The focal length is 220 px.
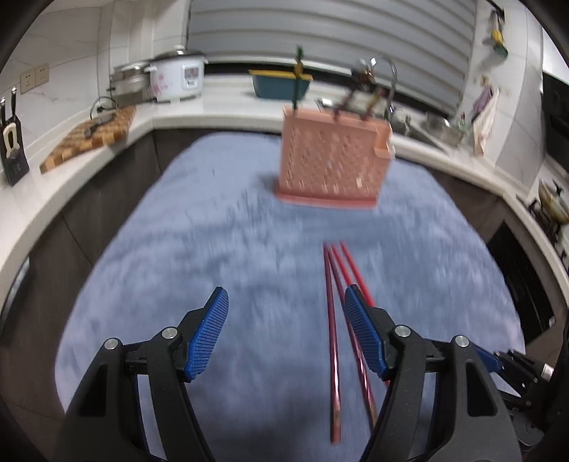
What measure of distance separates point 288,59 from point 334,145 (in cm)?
96.9

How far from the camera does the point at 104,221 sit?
427 mm

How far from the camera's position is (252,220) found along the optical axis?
0.310m

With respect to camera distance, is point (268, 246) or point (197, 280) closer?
point (197, 280)

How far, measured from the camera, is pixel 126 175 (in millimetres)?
497

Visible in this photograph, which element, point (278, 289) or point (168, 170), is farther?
point (168, 170)

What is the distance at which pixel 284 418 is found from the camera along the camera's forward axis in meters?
0.136

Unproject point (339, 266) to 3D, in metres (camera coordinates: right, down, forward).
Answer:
(0.068, 0.045, 0.266)

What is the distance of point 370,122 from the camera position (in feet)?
1.048

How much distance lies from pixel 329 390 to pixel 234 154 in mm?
477

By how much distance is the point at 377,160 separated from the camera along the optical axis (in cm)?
30.9

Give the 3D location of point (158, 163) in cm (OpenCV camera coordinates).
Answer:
(-45.5, -24.3, 67.0)

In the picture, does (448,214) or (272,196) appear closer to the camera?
(272,196)

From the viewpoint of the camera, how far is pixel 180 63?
0.587 meters

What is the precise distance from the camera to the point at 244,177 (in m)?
0.398

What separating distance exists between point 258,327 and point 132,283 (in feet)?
0.503

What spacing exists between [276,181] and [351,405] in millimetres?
364

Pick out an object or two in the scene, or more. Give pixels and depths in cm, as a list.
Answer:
- blue cloth (177, 231): 27.5 cm
